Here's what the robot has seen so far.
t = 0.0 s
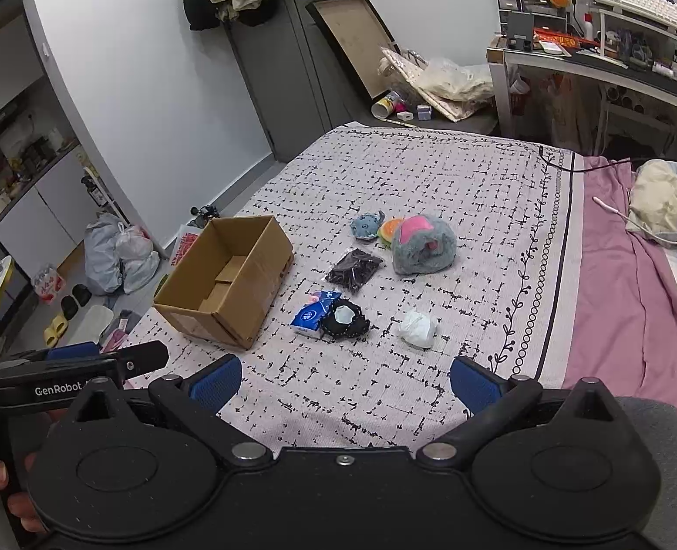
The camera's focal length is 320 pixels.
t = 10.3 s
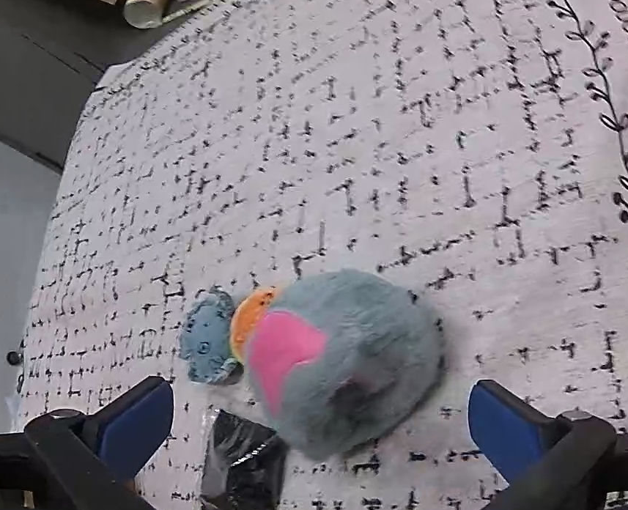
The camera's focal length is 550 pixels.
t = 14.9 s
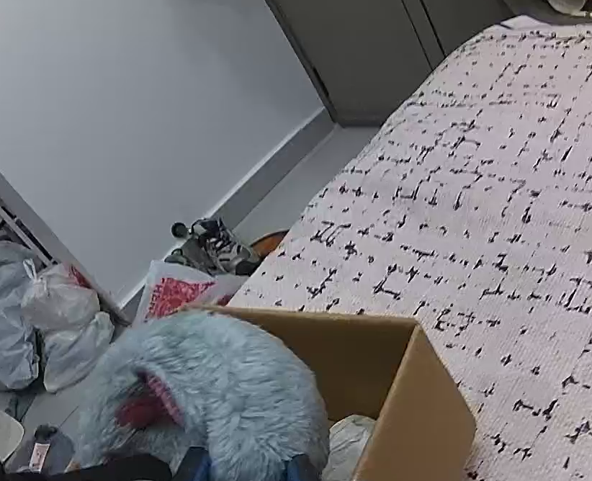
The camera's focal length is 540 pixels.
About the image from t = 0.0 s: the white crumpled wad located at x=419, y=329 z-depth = 38 centimeters
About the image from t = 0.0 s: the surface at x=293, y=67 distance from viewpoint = 139 centimeters
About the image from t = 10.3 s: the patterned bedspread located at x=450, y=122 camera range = 31 centimeters
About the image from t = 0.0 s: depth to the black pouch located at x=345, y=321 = 42 centimeters
